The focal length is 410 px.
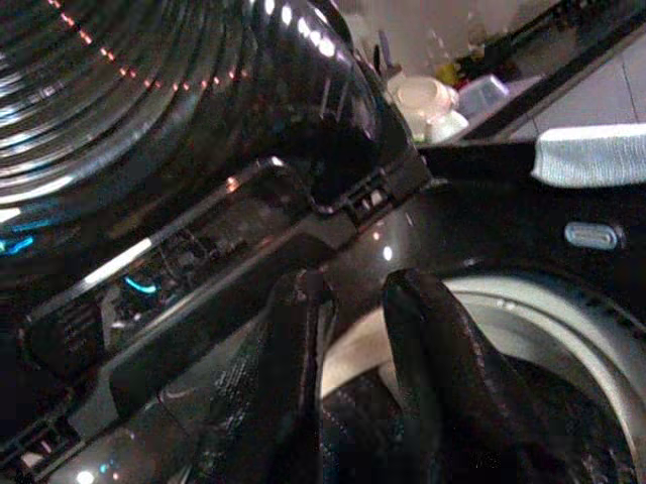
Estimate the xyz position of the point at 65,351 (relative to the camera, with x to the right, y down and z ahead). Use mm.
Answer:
(-236, 97, 368)

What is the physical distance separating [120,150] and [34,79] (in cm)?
11.1

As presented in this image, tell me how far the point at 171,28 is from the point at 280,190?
7.43 inches

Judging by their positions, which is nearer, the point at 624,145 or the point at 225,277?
the point at 624,145

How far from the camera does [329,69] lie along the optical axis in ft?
1.226

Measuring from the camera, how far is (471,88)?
1017mm

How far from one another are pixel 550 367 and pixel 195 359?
352mm

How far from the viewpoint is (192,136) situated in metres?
0.373

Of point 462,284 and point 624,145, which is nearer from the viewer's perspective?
point 624,145

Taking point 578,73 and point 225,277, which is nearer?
point 225,277

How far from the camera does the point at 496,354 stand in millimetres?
69

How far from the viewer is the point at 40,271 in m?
0.355

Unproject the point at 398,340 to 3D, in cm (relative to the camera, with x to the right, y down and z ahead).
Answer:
(1.4, 1.9, 8.2)

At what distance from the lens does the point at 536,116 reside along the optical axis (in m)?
0.854

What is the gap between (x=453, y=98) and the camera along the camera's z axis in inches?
40.17

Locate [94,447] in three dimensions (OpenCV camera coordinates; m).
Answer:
(-0.220, 0.193, 0.387)

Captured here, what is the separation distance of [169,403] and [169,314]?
0.315 ft

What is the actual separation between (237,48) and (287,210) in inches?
6.18

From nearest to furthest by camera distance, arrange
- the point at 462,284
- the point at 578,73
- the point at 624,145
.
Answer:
1. the point at 624,145
2. the point at 462,284
3. the point at 578,73

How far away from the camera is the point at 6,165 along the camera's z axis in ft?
1.205

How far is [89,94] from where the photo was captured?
15.25 inches

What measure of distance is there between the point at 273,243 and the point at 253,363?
32.8 centimetres

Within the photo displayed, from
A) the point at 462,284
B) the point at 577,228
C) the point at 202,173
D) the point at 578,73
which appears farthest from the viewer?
the point at 578,73
